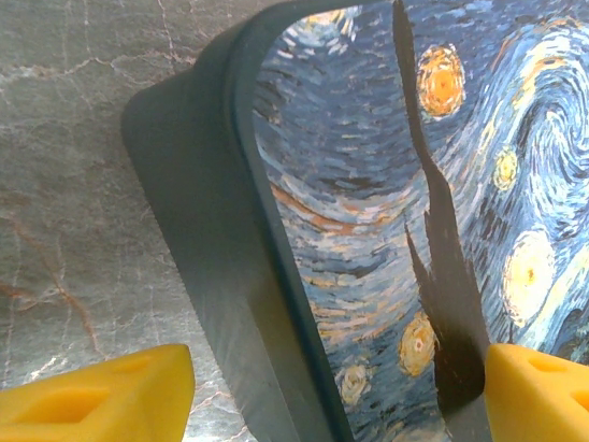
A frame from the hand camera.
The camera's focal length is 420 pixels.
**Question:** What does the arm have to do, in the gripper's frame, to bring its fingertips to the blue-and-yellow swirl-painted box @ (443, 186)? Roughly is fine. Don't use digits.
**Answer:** Two centimetres to the right; four centimetres up; zero centimetres forward

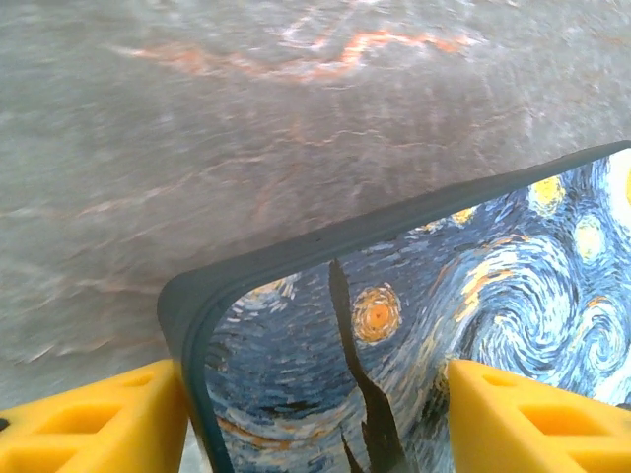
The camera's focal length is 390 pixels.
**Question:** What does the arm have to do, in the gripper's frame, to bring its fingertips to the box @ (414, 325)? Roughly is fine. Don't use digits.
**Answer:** Two centimetres to the right; one centimetre up; zero centimetres forward

